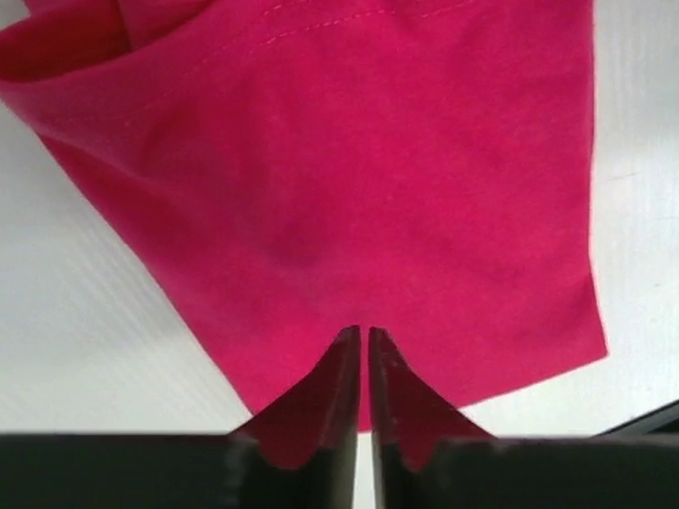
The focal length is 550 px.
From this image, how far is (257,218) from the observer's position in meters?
0.169

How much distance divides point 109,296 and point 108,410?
0.192 ft

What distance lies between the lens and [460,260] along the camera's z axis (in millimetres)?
187

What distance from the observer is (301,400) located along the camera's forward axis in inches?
3.61

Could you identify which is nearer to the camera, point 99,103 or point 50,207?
point 99,103

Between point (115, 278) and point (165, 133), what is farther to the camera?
point (115, 278)

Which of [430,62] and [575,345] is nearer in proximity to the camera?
[430,62]

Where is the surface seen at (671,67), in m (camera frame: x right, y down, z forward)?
(0.121, -0.068, 0.194)

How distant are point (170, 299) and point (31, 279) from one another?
0.046 meters

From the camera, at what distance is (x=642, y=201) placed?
22.5 centimetres

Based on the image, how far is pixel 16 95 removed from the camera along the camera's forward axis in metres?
0.115

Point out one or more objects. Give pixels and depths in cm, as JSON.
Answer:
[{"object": "folded crimson-pink fabric t-shirt", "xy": [379, 141], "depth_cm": 16.6}]

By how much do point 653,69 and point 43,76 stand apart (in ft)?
0.635

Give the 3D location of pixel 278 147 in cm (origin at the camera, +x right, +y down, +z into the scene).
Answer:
(-1.8, -3.0, 15.9)

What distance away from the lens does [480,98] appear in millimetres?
162

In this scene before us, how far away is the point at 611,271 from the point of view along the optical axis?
24.3 cm

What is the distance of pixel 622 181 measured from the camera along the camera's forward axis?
8.56 inches
